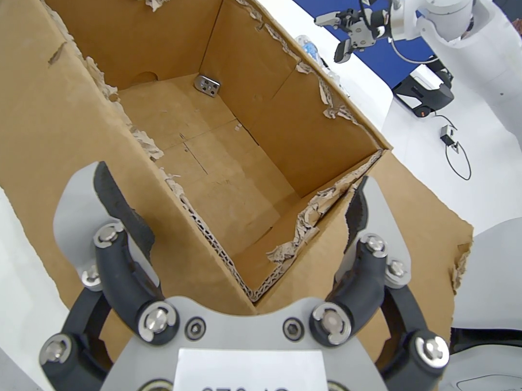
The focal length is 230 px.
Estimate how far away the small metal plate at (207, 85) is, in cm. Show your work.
Physical span ≈ 4.6 cm
Opposite edges: (194, 80), (218, 91)
Span in pixels = √((218 - 194)² + (91 - 80)²) = 26 px
Depth = focal length · physical span / span in pixels = 230 · 4.6 / 26 = 40.7 cm
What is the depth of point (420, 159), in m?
1.98
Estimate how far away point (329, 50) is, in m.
0.70
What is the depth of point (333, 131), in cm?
31.9
